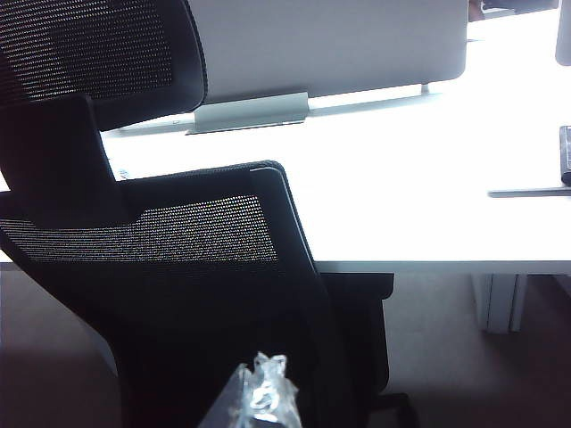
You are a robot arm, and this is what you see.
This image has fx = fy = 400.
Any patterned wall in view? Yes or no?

no

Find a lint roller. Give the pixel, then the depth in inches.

I can't see the lint roller here.

How far is point (x=253, y=182) from me, looking through this camera?

about 16.6 inches

